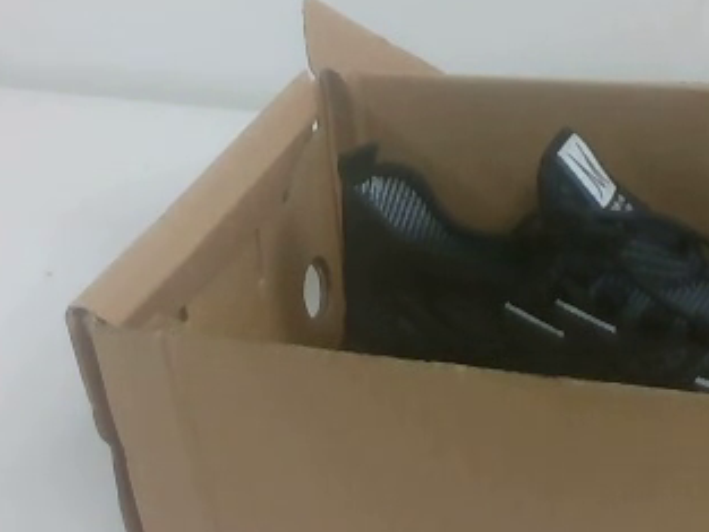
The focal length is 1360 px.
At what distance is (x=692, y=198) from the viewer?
568mm

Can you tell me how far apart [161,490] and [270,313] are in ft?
0.395

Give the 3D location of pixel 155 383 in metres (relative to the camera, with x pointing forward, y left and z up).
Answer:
(0.448, 0.065, -0.039)

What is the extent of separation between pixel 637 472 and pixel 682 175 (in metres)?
0.213

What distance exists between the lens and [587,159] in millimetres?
526

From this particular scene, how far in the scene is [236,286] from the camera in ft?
1.786

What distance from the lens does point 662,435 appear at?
0.372 metres

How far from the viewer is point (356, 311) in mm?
591

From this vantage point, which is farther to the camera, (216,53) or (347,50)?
(216,53)

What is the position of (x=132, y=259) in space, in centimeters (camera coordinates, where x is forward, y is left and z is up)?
(48.7, 7.8, 0.2)

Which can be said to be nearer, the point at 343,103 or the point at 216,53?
the point at 343,103

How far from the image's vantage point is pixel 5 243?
2.565ft

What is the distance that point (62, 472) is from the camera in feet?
1.925

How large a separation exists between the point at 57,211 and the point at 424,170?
282mm

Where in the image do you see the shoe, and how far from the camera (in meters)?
[637,295], 0.514 meters

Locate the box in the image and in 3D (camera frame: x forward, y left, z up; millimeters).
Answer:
(590, 510), at (399, -70, -73)

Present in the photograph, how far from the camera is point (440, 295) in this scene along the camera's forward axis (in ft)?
1.803

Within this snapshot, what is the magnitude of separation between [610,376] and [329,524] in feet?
0.433

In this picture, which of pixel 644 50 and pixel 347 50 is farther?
pixel 644 50
